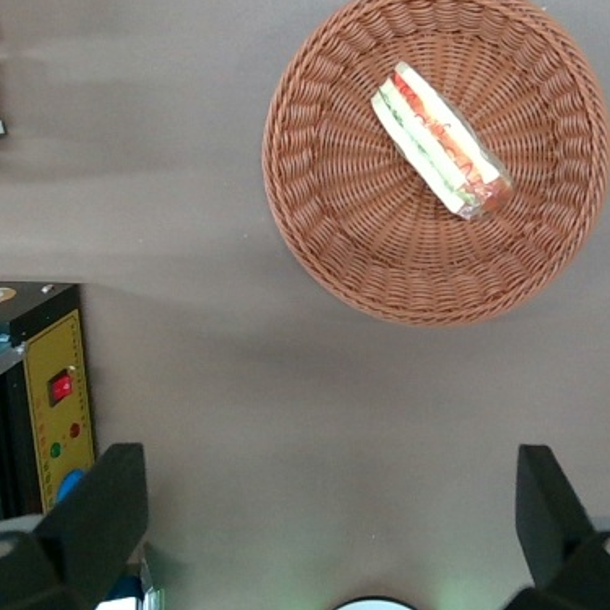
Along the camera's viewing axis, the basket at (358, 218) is 23.4 in out.
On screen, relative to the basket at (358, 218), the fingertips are lower.
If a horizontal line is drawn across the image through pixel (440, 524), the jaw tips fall above it.
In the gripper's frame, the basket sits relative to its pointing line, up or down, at 0.4 in up.
